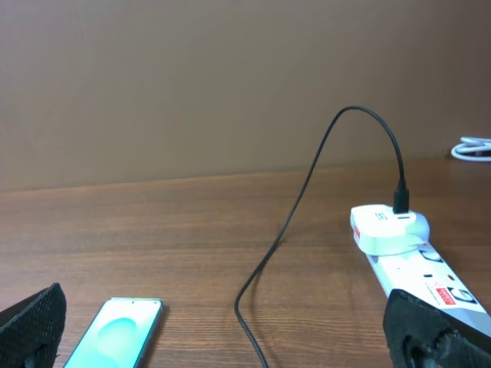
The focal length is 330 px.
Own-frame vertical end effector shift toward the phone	Down
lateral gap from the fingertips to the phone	10.3 centimetres left
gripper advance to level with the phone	14.8 centimetres
